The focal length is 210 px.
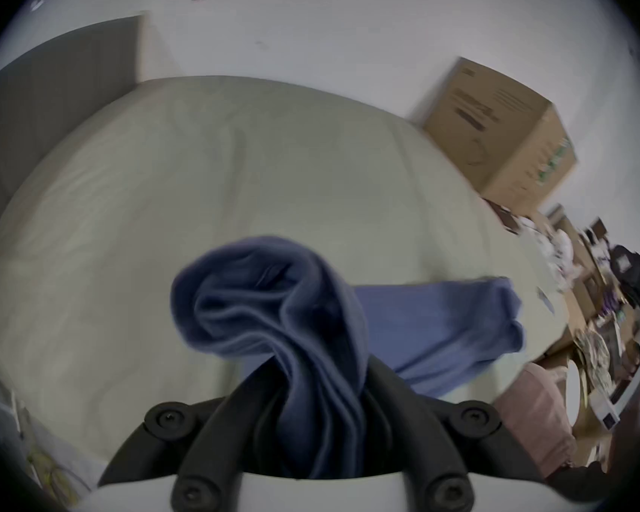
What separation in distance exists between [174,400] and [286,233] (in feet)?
0.766

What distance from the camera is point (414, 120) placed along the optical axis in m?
0.975

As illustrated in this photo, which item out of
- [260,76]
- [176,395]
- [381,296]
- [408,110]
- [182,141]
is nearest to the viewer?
[176,395]

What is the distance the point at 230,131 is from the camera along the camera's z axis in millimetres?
366

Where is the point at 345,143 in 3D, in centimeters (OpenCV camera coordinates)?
(6.7, -29.0, 49.9)

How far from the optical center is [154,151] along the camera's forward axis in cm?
27.0

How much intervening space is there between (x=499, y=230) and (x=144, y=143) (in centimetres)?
111.6

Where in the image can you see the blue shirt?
(439, 329)

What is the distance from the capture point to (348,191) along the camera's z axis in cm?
37.8

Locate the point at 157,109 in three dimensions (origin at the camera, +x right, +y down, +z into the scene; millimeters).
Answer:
(-403, -354, 340)

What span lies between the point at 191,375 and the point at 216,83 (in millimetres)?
825

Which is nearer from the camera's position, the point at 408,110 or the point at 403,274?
the point at 403,274

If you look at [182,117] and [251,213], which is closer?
[251,213]

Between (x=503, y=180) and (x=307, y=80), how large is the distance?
0.956 m

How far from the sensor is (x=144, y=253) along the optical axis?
0.192 meters

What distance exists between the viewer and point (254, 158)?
13.39 inches

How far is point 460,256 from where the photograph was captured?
41.6 cm

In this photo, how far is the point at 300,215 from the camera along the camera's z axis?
30.4 centimetres
